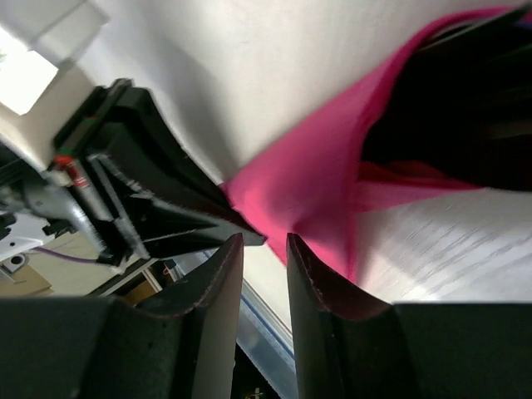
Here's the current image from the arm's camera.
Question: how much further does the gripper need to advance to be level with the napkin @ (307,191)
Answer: Roughly 17 mm.

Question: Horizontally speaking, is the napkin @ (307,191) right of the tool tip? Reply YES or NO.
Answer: YES

